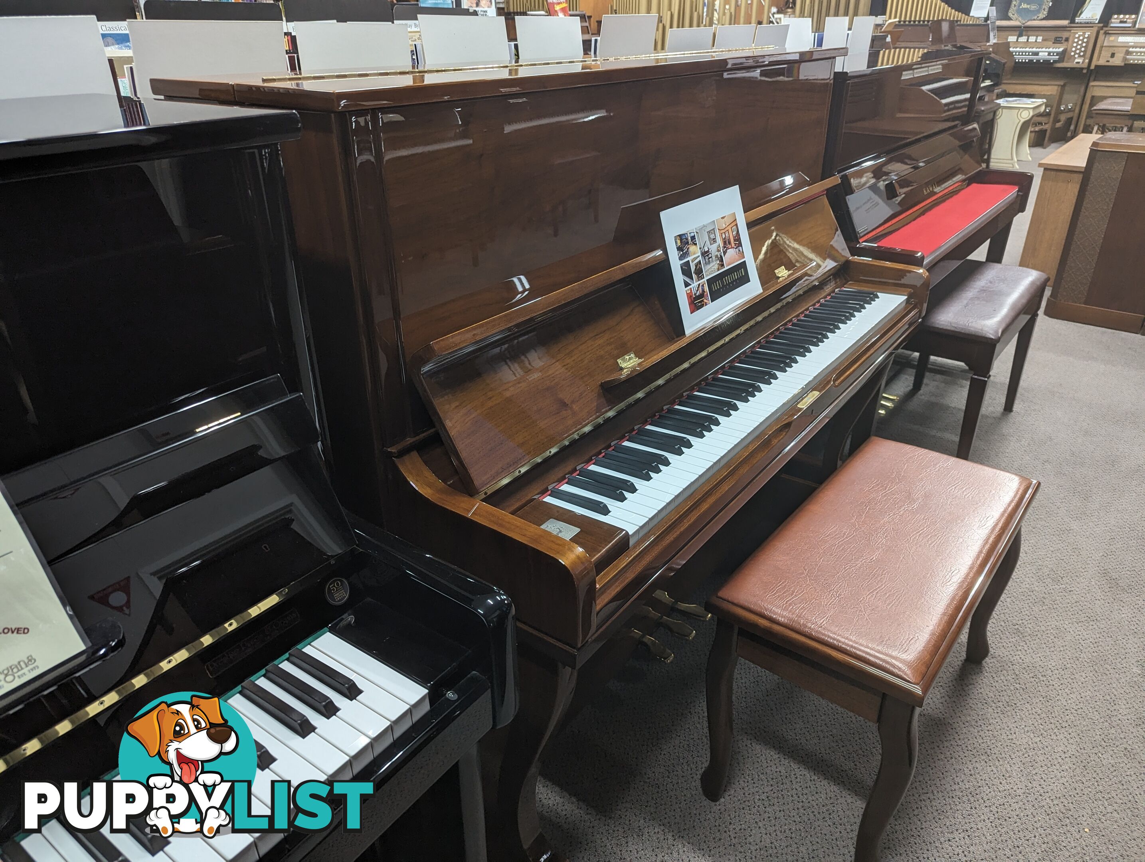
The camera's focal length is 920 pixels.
Question: Determine the additional camera distance of the piano keyboard near (719,414) over the black piano key near (278,709).
A) 19 cm
B) 67 cm
C) 10 cm
D) 35 cm
Answer: B)

Question: Estimate the distance that separates the piano keyboard near (719,414) and the white piano key near (352,711).
A) 90 cm
B) 132 cm
C) 194 cm
Answer: A)

Question: Is the surface at (467,30) further away from the camera than the surface at (143,714)?
A) Yes
B) No
Answer: A)

Question: So how far is the black piano key near (278,709) from the surface at (143,714)?
A) 3 cm
B) 13 cm
C) 6 cm
Answer: B)

Question: The surface at (467,30) to the surface at (202,334), how far?
A) 56 cm
B) 101 cm
C) 31 cm
D) 181 cm
Answer: B)

Question: Tell me the distance from the camera to the white piano key near (352,711).
A) 148 cm
B) 101 cm
Answer: B)

Question: How far from the camera would you say the surface at (202,334) is?
A) 305 cm
B) 179 cm
C) 62 cm
D) 105 cm
Answer: D)

